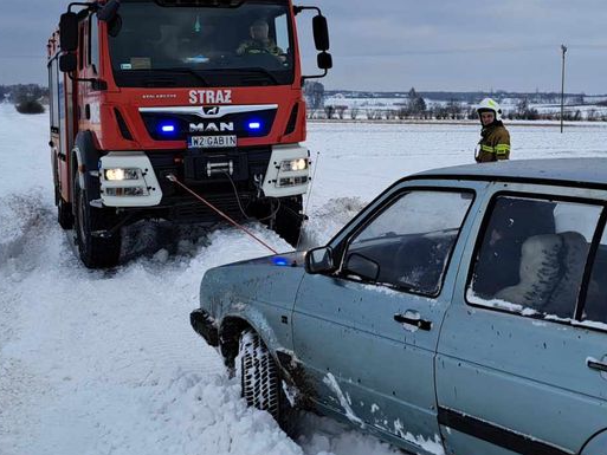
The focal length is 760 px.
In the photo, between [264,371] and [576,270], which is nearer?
[576,270]

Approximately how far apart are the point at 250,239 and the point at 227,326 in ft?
14.2

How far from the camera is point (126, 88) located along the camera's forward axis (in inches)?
311

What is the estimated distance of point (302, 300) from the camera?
4.18m

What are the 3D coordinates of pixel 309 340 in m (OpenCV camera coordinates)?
(0.04, 0.59, 4.09)

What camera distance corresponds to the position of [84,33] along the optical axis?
344 inches

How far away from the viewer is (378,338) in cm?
364

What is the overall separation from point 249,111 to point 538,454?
604 centimetres

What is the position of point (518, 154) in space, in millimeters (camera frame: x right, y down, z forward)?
(8567, -2923, 29433)

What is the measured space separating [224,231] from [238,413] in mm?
5482

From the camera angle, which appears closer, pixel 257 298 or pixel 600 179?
pixel 600 179

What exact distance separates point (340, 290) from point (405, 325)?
20.3 inches

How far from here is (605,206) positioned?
9.54 feet

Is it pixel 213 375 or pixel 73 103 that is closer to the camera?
pixel 213 375

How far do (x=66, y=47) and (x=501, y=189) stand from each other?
7446 millimetres

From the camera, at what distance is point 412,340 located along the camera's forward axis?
3.48 metres

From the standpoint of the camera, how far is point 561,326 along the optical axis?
290 cm

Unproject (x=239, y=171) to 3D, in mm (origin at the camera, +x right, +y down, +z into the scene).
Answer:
(-699, -630, 8425)

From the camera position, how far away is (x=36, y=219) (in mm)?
12843

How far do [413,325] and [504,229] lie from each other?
0.60 m

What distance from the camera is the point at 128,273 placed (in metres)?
8.66

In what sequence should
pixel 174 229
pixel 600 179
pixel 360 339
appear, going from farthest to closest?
pixel 174 229 > pixel 360 339 > pixel 600 179

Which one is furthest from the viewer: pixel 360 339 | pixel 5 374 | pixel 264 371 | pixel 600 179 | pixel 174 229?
pixel 174 229
